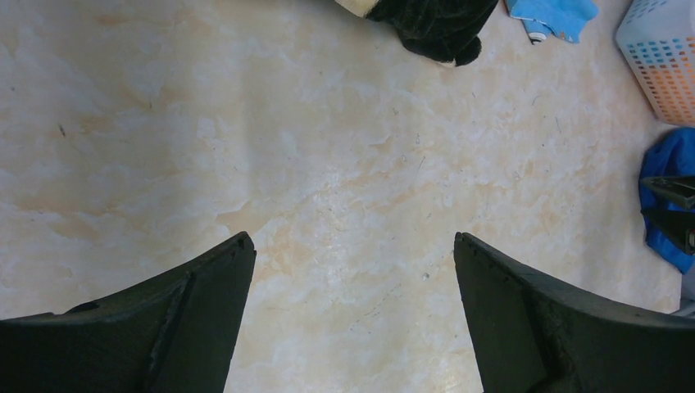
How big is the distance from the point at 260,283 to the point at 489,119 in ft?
0.997

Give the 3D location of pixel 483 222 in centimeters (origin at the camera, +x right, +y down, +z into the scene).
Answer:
(15.1, 3.0, 41.2)

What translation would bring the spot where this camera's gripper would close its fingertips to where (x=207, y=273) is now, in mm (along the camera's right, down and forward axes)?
(-42, 3, -47)

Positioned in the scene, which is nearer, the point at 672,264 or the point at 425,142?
the point at 425,142

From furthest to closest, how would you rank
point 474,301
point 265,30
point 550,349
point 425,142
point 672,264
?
point 672,264
point 425,142
point 265,30
point 474,301
point 550,349

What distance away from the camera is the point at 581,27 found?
0.452m

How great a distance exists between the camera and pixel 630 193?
55.2cm

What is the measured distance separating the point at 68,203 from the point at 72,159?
0.099 ft

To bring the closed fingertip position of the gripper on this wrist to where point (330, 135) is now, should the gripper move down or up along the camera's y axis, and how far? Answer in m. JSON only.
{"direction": "up", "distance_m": 0.074}

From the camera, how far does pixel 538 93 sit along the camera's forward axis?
17.21 inches

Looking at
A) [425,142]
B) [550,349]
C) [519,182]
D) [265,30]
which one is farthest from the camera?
[519,182]

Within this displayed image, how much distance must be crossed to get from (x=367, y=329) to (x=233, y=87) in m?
0.256

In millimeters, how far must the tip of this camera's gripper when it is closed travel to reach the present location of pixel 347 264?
193

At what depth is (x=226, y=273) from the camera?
11.7 cm

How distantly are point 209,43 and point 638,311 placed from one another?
0.966ft

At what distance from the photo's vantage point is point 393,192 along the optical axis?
35.3 centimetres

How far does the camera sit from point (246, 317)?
298 mm

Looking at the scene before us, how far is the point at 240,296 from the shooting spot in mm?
131

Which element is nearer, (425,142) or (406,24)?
(406,24)

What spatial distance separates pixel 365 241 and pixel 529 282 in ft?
0.830

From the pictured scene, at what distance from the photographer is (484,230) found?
1.359ft

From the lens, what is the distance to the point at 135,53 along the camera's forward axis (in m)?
0.248

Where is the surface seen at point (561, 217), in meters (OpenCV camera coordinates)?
(0.283, 0.028, 0.478)

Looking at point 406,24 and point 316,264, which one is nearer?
point 406,24

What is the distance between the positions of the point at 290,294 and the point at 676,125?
638 millimetres

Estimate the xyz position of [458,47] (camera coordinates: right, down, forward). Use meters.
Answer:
(0.101, -0.143, 0.337)

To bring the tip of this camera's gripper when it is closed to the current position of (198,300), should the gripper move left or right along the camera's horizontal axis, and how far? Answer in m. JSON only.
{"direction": "left", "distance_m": 0.042}
